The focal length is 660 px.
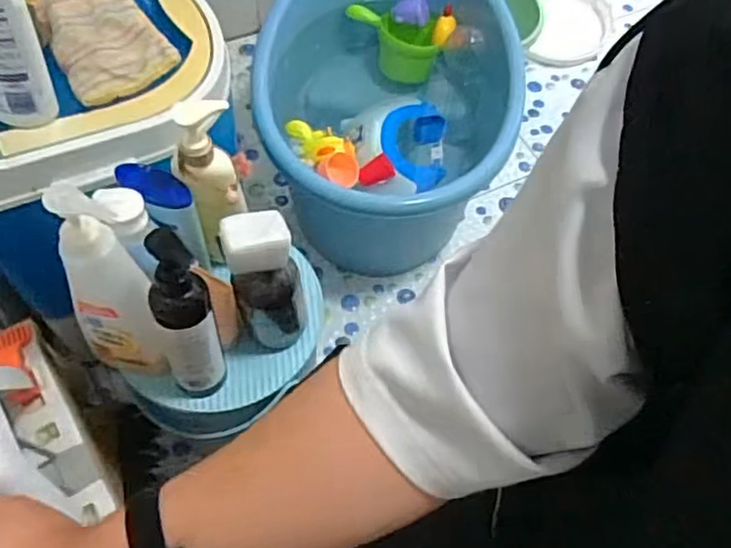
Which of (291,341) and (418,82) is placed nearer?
(291,341)

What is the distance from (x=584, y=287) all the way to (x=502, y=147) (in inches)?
28.94

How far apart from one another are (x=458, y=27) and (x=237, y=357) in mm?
714

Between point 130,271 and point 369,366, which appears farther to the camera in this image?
point 130,271

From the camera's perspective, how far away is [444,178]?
3.280ft

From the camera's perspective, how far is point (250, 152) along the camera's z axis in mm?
1336

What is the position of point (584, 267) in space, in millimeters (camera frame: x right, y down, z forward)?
(99, -3, 292)

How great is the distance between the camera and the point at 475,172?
0.977 m

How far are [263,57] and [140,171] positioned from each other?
0.526 meters

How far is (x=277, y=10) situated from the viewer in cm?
113.1

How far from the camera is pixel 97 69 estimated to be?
71.7cm

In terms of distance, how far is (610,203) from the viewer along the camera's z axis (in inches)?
11.11

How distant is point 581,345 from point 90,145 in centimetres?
59.5

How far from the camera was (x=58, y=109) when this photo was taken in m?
0.692

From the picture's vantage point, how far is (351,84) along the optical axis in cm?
124.2

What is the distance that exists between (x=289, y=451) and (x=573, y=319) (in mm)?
184

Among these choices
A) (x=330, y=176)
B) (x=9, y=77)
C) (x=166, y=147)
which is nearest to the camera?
(x=9, y=77)

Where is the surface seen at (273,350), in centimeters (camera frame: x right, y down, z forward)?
(-10.8, 9.1, 78.4)

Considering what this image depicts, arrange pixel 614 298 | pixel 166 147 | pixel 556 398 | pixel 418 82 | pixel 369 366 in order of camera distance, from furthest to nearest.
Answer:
pixel 418 82 → pixel 166 147 → pixel 369 366 → pixel 556 398 → pixel 614 298

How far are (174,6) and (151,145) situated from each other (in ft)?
0.694

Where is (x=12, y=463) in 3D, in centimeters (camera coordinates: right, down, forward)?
(-26.0, 13.9, 49.6)

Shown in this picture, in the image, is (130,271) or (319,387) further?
(130,271)

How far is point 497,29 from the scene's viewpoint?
3.768ft
